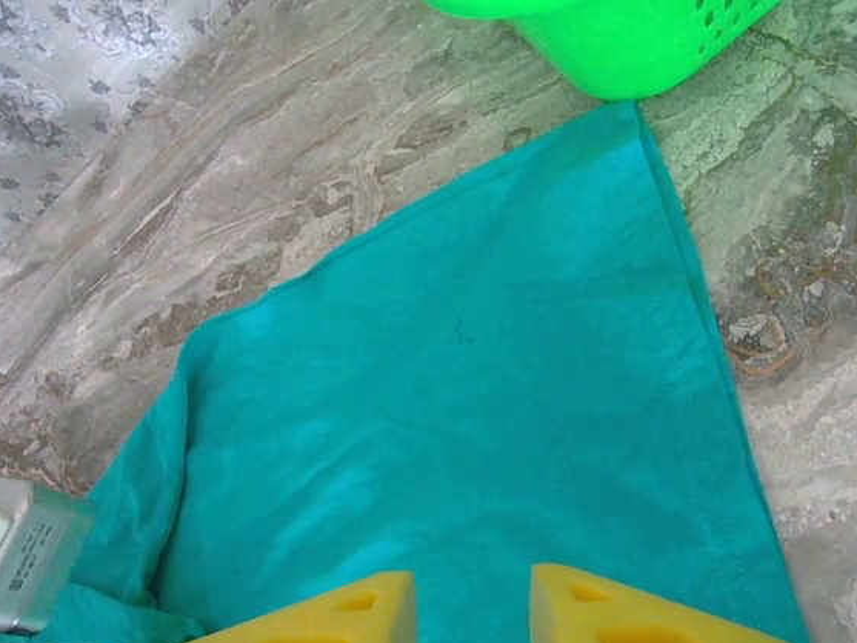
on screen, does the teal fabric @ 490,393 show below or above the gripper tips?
above
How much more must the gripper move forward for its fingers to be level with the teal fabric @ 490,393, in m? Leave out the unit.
0.136
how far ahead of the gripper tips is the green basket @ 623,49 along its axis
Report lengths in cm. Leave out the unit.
15.7
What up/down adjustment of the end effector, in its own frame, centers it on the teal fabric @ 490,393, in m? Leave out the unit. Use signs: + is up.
-0.035
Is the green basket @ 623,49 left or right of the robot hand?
right
